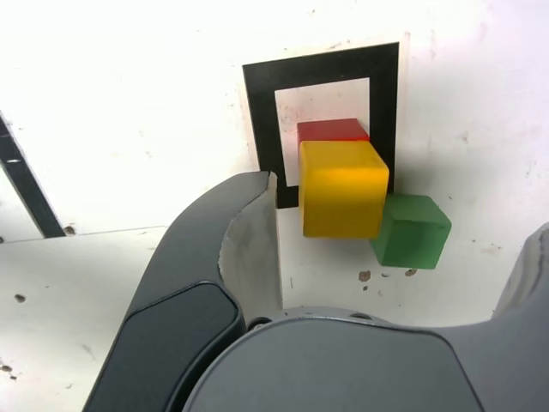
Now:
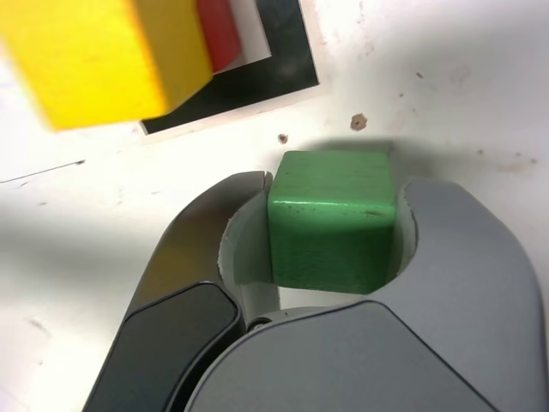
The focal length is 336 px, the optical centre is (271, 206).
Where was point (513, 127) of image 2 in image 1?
[492, 230]
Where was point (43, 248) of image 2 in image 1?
[132, 283]
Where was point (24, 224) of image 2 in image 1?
[124, 263]
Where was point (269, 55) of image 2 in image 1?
hidden
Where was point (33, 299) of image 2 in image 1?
[96, 326]
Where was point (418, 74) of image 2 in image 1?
[449, 197]
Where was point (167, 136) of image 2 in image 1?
[281, 212]
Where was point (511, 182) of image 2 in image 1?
[486, 259]
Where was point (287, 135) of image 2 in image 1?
hidden
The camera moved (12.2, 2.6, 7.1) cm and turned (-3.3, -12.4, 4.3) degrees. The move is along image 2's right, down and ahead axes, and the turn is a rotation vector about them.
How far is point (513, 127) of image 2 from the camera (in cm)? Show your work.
Same point in image 1: (492, 230)
Lens distortion: small
With the camera's turn undone = (492, 230) rotated by (3.3, 12.4, -4.3) degrees = (616, 190)
Parallax in x = 616 − 513 = 103 px
Pixels from centre = 616 − 271 = 345 px
Depth = (focal length × move right − pixels from centre × move ahead) ÷ parallax = (336 × 12.2 − 345 × 7.1) ÷ 103 = (4099.2 − 2449.5) ÷ 103 = 1649.7 ÷ 103 = 16.0 cm
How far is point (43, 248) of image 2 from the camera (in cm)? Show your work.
Same point in image 1: (132, 283)
Lens distortion: small
With the camera's turn undone = (132, 283) rotated by (3.3, 12.4, -4.3) degrees = (217, 266)
Parallax in x = 217 − 43 = 174 px
Pixels from centre = 217 − 271 = -54 px
Depth = (focal length × move right − pixels from centre × move ahead) ÷ parallax = (336 × 12.2 − (-54) × 7.1) ÷ 174 = (4099.2 − (-383.4)) ÷ 174 = 4482.6 ÷ 174 = 25.8 cm
